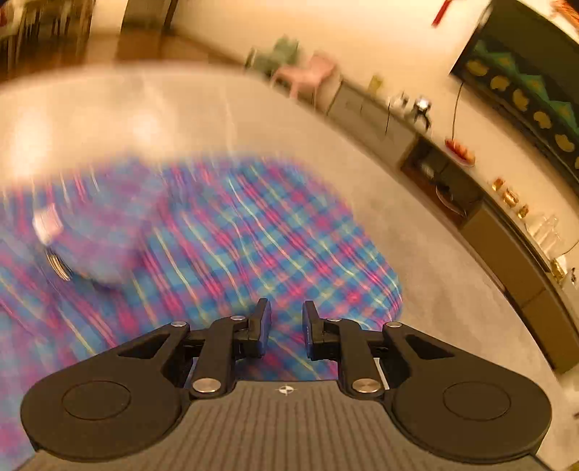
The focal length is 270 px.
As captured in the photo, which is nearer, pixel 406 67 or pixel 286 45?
pixel 406 67

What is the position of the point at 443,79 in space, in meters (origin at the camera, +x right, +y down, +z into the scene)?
(0.977, -1.061, 1.276)

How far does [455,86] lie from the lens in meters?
1.241

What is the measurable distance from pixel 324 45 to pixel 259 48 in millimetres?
843

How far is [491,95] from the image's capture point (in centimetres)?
103.7

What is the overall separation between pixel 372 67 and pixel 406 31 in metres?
0.402

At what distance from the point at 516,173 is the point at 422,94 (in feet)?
2.579

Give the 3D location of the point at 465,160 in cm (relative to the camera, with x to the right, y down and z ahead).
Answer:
(98.1, -47.7, 122.7)

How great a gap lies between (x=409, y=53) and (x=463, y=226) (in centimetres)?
122.3

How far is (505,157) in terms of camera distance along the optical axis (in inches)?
46.03

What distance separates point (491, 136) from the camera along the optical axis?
3.905ft

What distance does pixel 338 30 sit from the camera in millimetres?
1628

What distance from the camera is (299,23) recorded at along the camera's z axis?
182.5 centimetres

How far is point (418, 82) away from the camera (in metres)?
1.402

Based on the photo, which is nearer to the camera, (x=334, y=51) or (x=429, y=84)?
(x=429, y=84)

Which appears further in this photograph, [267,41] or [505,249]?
[267,41]

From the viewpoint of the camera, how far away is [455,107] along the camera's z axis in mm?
1297

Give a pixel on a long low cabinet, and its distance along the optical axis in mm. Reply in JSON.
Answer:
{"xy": [481, 217], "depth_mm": 1092}
